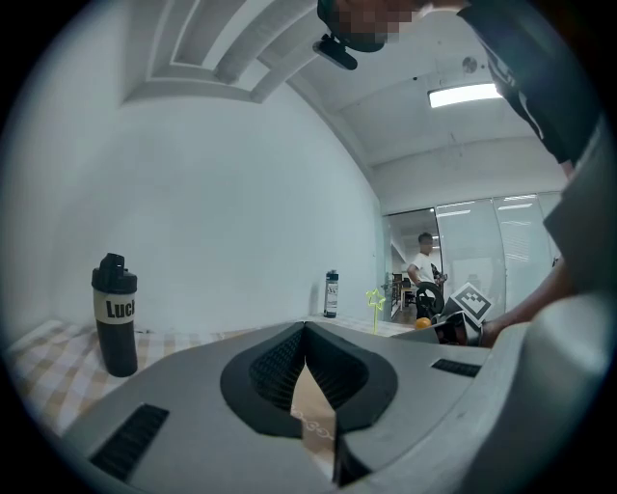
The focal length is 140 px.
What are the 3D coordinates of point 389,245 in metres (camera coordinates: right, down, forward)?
(1.354, -0.017, 2.262)

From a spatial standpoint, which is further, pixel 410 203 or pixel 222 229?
pixel 410 203

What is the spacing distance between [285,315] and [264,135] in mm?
909

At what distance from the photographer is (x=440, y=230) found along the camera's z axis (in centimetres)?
196.2

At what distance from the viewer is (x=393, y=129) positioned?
1.910m

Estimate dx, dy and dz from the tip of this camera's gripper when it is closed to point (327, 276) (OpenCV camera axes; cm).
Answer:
(9.1, 11.2, 68.1)

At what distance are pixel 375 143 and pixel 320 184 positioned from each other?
2315 millimetres

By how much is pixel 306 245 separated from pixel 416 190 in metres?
2.742

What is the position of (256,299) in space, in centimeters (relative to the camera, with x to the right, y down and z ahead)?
(-20.8, 21.1, 54.0)

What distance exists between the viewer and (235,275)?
19.19 inches

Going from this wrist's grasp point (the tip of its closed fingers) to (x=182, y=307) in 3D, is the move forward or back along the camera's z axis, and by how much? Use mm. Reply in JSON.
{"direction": "forward", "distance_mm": 230}

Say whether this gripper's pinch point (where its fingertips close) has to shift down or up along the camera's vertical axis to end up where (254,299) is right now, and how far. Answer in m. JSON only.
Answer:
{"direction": "down", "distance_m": 0.155}

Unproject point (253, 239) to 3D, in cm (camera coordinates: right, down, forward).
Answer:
(-22.4, -2.7, 55.6)

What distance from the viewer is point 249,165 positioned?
0.557 metres

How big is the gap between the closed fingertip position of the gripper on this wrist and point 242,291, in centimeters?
48.1

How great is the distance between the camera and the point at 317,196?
3.049 ft

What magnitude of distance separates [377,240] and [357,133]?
6.323 feet

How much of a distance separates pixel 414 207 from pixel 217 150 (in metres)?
2.948

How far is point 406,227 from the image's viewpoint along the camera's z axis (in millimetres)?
2831

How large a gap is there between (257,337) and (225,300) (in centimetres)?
47.1

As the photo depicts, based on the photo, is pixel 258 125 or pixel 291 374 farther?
pixel 258 125

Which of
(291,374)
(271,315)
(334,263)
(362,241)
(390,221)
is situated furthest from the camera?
(390,221)

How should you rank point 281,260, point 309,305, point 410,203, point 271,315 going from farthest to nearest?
point 410,203
point 309,305
point 281,260
point 271,315

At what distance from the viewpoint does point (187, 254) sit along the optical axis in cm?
37.3

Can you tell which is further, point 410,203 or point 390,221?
point 390,221

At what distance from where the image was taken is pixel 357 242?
137.2 centimetres

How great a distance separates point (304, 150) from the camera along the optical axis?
0.867m
